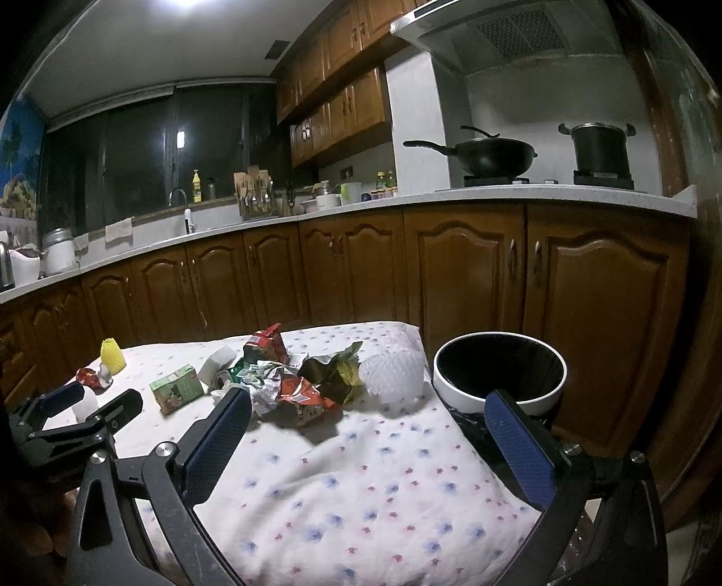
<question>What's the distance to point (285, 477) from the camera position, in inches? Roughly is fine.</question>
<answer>About 9 inches.</answer>
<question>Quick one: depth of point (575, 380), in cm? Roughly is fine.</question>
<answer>About 58 centimeters.</answer>
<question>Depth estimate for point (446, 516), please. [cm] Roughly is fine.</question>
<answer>About 18 centimeters.</answer>
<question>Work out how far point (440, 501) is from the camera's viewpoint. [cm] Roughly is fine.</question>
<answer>About 20 centimeters.</answer>
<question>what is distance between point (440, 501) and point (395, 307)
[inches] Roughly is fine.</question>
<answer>About 37 inches.</answer>
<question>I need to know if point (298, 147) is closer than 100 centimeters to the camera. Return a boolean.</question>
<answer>False</answer>
